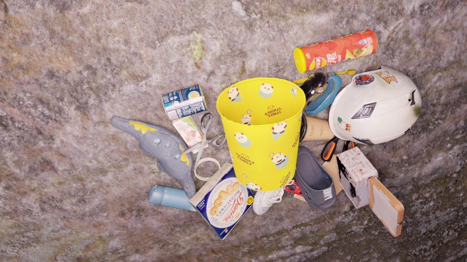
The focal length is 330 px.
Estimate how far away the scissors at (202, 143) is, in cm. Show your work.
Edges: (212, 116), (180, 154)
True size across the view: about 14.4 cm
Size in the image = sqrt((212 - 180)^2 + (154 - 116)^2) = 50 px
Depth = focal length * true size / size in the image = 330 * 14.4 / 50 = 95.0 cm
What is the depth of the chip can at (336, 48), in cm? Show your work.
Edges: (294, 61), (377, 41)
True size across the view: about 23.4 cm
Size in the image = sqrt((377 - 294)^2 + (61 - 41)^2) = 85 px
Depth = focal length * true size / size in the image = 330 * 23.4 / 85 = 90.8 cm
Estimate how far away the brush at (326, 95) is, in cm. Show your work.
Edges: (338, 75), (310, 114)
True size across the view: about 14.1 cm
Size in the image = sqrt((338 - 310)^2 + (114 - 75)^2) = 48 px
Depth = focal length * true size / size in the image = 330 * 14.1 / 48 = 96.9 cm
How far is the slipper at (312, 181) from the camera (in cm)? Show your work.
Edges: (298, 146), (329, 207)
True size across the view: about 22.8 cm
Size in the image = sqrt((329 - 298)^2 + (207 - 146)^2) = 68 px
Depth = focal length * true size / size in the image = 330 * 22.8 / 68 = 110.6 cm
